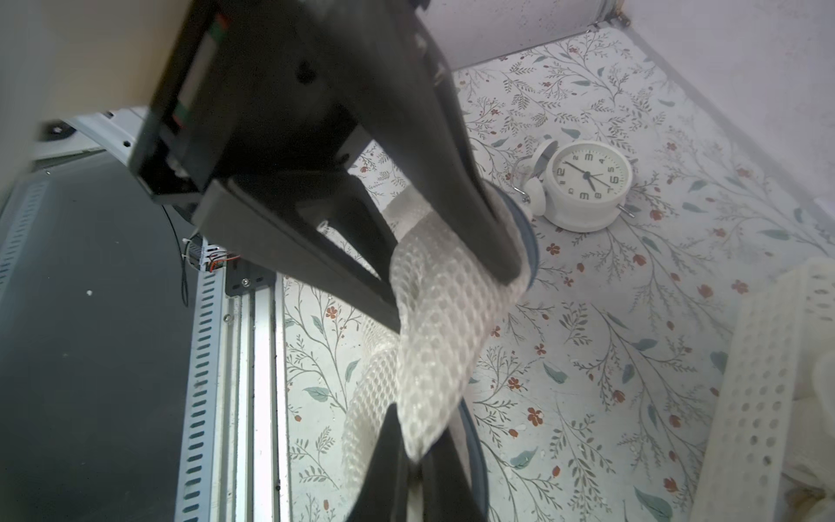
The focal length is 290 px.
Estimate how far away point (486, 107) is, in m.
0.533
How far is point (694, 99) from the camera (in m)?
0.487
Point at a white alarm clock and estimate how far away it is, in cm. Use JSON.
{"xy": [584, 171], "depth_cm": 39.6}
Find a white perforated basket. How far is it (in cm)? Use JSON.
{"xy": [743, 444], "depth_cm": 25.4}
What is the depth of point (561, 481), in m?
0.295
